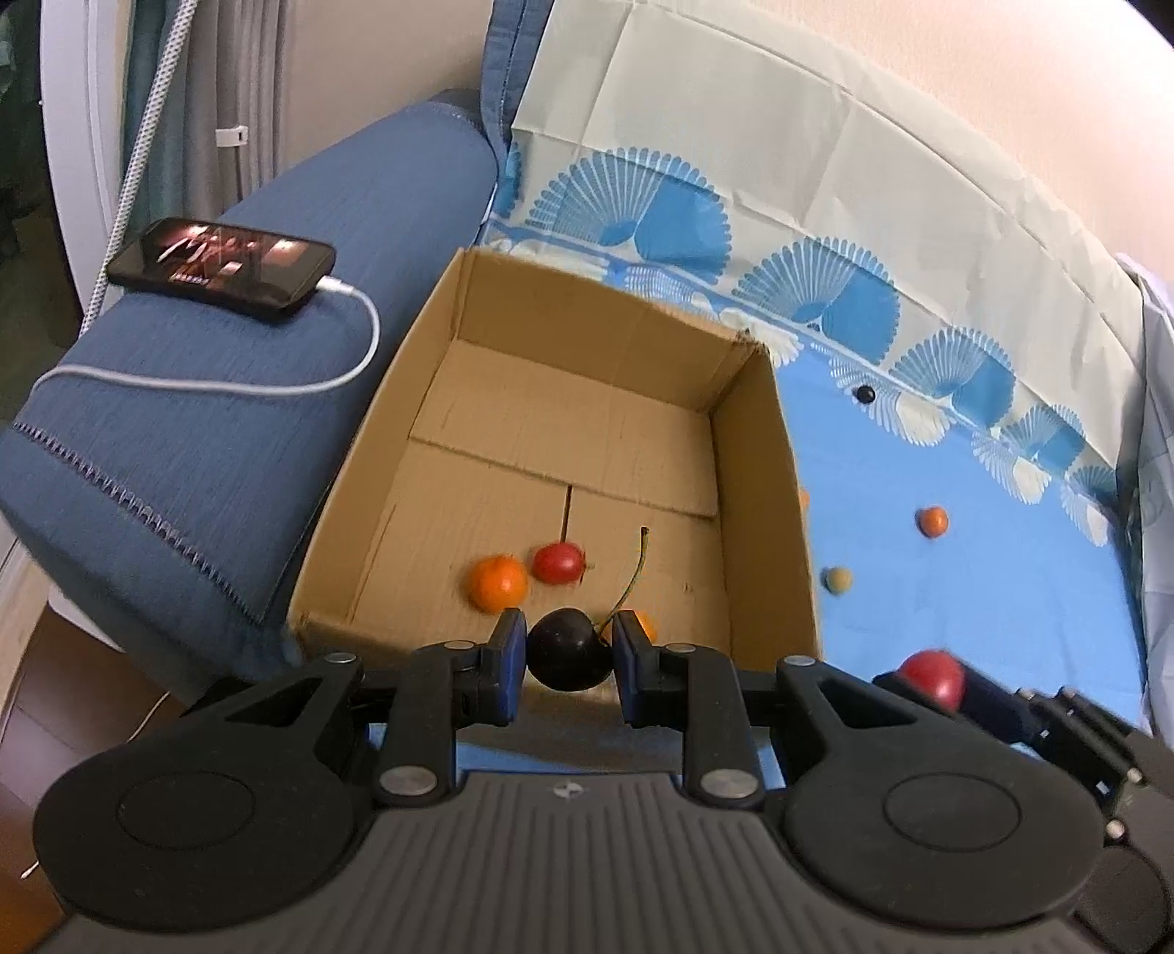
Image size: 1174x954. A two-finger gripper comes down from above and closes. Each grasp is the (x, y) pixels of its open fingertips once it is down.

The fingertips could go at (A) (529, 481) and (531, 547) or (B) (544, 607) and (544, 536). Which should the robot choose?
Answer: B

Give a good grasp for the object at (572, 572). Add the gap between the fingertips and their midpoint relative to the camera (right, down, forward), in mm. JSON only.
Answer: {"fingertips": [[556, 536], [559, 609]], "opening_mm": 57, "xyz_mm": [-10, 57, 380]}

